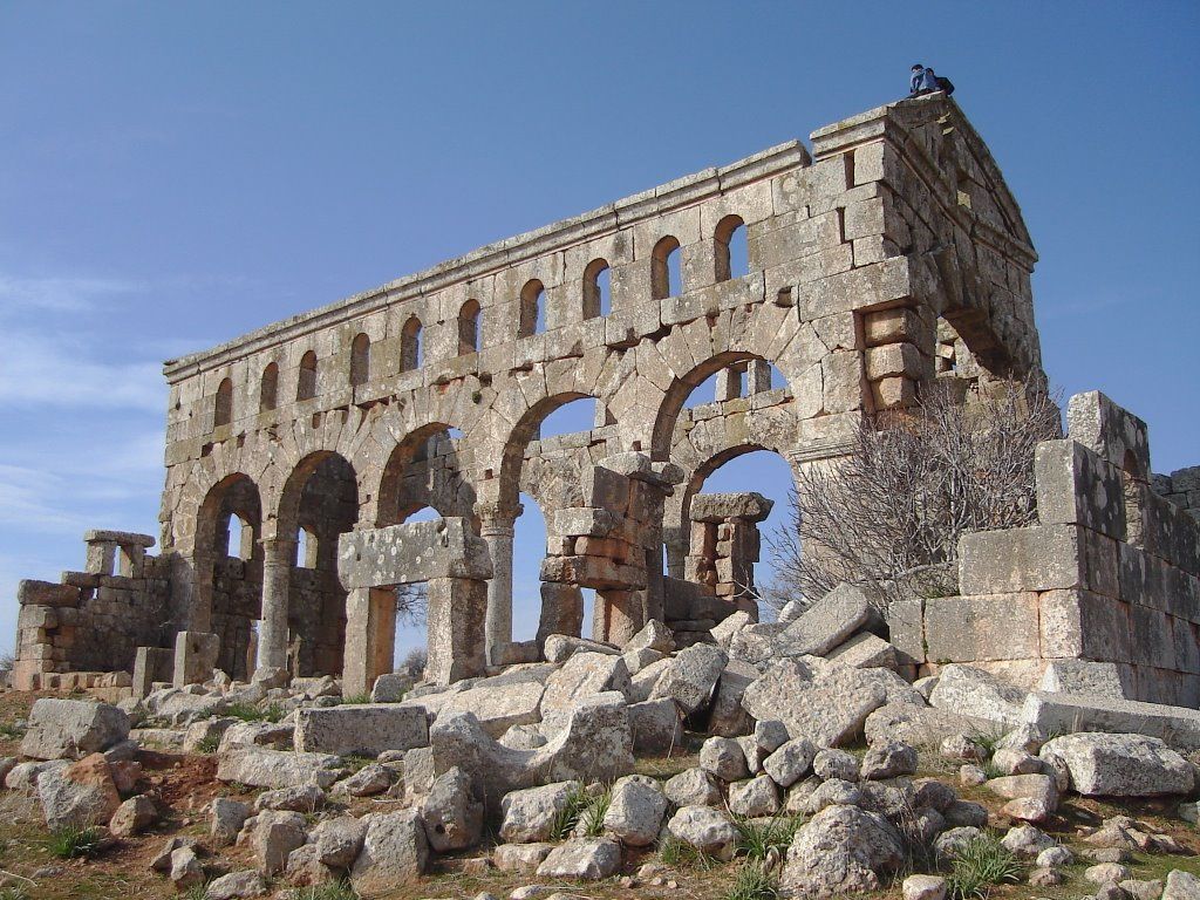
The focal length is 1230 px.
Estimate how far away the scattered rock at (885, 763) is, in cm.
596.1
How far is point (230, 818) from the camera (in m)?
6.688
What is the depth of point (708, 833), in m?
5.547
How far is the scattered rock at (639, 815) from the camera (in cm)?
573.0
